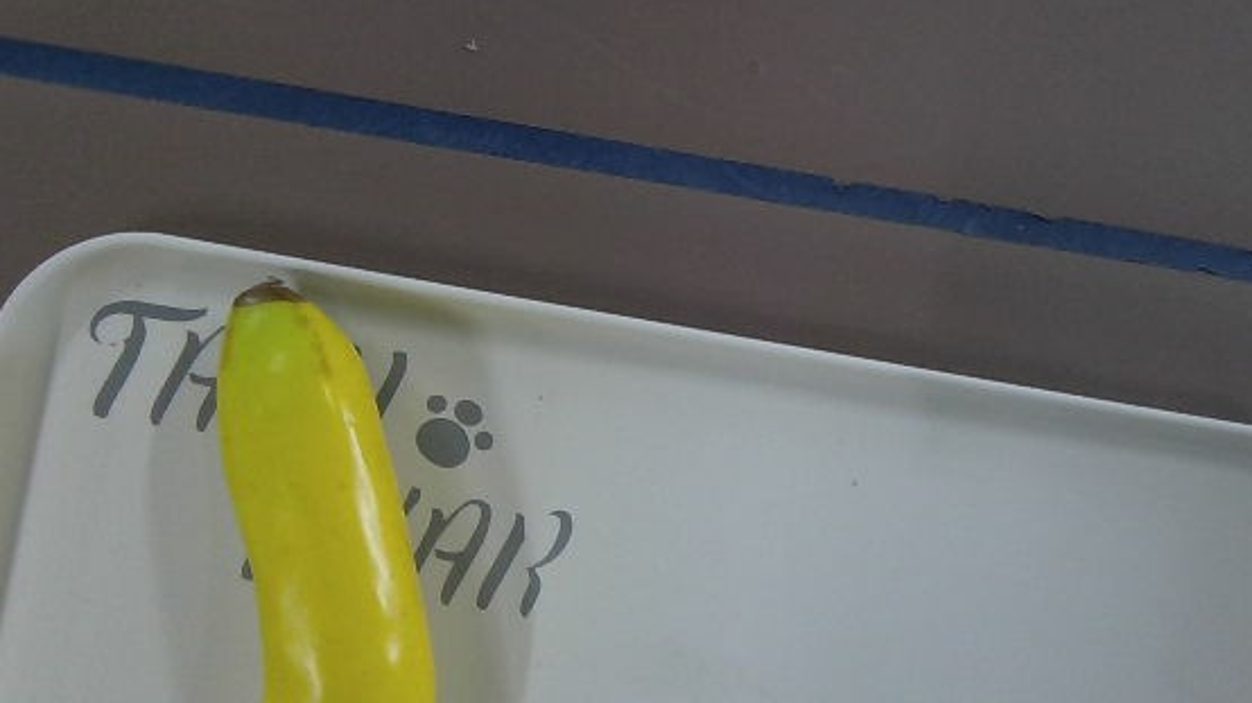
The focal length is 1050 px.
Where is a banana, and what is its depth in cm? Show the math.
Pixel: (349, 683)
Edges: (252, 561), (410, 551)
Size in pixels = √((410 - 252)² + (561 - 551)²) = 158 px
Actual size ≈ 3.5 cm
Depth = focal length × actual size / size in pixels = 1050 × 3.5 / 158 = 23.3 cm
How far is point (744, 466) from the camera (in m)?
0.295
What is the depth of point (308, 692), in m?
0.239
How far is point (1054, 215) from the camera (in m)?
0.316
